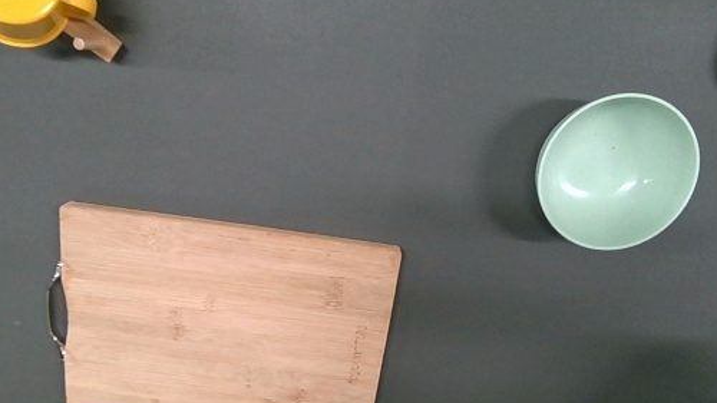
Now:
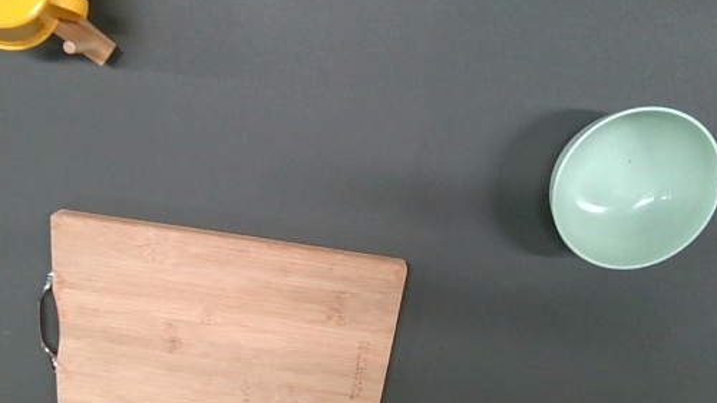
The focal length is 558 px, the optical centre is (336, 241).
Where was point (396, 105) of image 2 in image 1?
[388, 97]
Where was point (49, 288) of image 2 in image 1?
[58, 278]
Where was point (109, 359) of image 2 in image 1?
[116, 346]
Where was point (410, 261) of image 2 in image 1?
[404, 247]
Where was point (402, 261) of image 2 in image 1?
[396, 247]
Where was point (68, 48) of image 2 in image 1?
[77, 44]
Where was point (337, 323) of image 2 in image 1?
[335, 308]
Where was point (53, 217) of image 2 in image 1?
[62, 208]
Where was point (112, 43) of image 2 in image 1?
[118, 41]
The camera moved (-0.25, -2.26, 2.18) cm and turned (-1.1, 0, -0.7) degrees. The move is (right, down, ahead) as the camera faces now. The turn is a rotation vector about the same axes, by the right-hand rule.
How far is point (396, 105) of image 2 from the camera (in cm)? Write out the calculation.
Match in image 1: (388, 97)
Lens distortion: small
With the camera's turn undone = (388, 97) rotated by (1.1, 0, 0.7) degrees = (390, 86)
Shift in y = 86 − 105 = -19 px
Pixels from centre = 86 − 241 = -155 px
Depth = (focal length × move down − pixels from centre × move ahead) ÷ shift = (558 × (-2.26) − (-155) × 2.18) ÷ (-19) = (-1261.08 − (-337.9)) ÷ (-19) = -923.18 ÷ (-19) = 48.6 cm
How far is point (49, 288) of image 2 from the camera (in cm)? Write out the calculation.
Match in image 1: (58, 278)
Lens distortion: small
With the camera's turn undone = (58, 278) rotated by (1.1, 0, 0.7) degrees = (58, 264)
Shift in y = 264 − 288 = -24 px
Pixels from centre = 264 − 241 = 23 px
Depth = (focal length × move down − pixels from centre × move ahead) ÷ shift = (558 × (-2.26) − 23 × 2.18) ÷ (-24) = (-1261.08 − 50.14) ÷ (-24) = -1311.22 ÷ (-24) = 54.6 cm
